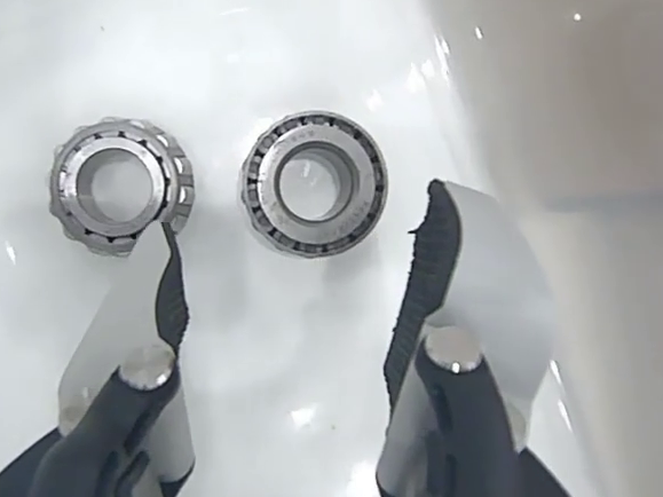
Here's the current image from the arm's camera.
**Question:** How wide is the silver bushing at (104,218) where the fingers would close on it, in mm? Number only.
**Answer:** 36

**Question:** Find the depth of the silver bushing at (104,218). In mm, please. Number only.
**Answer:** 145

